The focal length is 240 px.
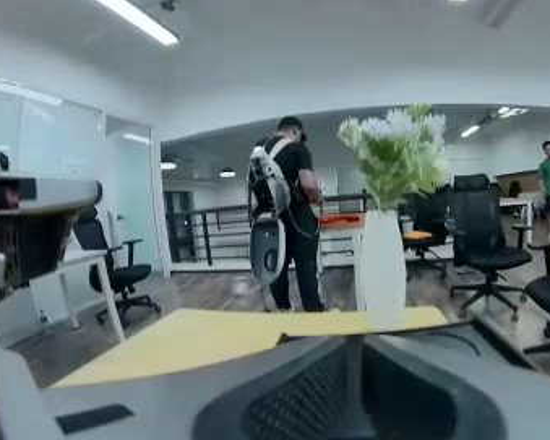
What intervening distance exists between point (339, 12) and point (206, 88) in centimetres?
223.2

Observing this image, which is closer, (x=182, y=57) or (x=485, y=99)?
(x=485, y=99)

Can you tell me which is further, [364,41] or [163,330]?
[364,41]

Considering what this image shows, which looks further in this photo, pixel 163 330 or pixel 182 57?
pixel 182 57

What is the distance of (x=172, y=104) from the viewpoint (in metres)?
3.855

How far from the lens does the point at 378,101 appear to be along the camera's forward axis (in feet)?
9.089

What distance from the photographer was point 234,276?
3423mm

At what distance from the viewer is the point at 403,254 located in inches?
13.60

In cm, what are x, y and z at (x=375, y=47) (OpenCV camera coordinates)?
(121.2, -236.2, 269.6)

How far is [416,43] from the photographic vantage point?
248.7 cm

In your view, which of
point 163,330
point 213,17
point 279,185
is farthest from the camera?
point 213,17

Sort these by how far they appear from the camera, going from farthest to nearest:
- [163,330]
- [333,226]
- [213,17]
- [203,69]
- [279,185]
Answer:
[203,69] → [213,17] → [333,226] → [279,185] → [163,330]

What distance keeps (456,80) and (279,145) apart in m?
2.735

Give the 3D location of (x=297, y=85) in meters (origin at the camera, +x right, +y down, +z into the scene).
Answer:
(0.230, -1.838, 3.126)

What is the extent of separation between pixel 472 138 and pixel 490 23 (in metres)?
2.636

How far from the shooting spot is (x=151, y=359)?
407 millimetres

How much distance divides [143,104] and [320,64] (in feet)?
8.946

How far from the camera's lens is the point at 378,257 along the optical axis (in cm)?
35.2

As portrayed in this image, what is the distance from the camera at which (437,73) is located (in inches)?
96.18

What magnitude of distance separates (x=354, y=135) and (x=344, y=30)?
3597 mm

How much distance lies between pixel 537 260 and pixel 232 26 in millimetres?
5213

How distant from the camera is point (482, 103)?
7.371 feet

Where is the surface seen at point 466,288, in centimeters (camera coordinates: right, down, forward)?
(151.7, 58.8, 154.6)
